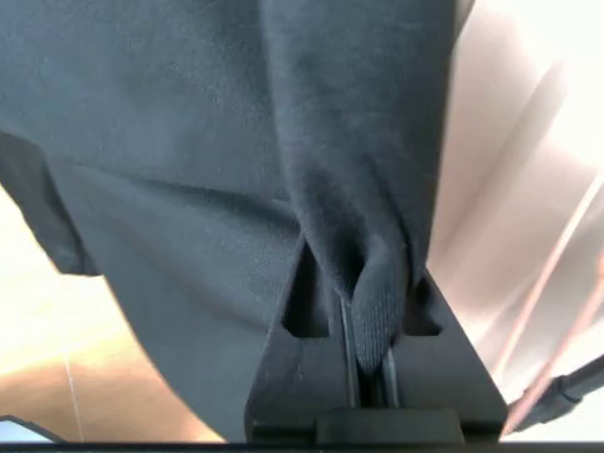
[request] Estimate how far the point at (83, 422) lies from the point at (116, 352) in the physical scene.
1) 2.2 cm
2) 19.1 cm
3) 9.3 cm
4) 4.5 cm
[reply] 2) 19.1 cm
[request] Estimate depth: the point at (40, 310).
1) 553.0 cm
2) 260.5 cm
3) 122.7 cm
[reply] 3) 122.7 cm
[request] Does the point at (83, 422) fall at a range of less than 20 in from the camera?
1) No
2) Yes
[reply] 1) No
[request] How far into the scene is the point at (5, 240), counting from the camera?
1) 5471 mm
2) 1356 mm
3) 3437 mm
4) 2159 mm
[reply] 2) 1356 mm
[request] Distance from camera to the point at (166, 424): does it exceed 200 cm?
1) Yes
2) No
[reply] 2) No
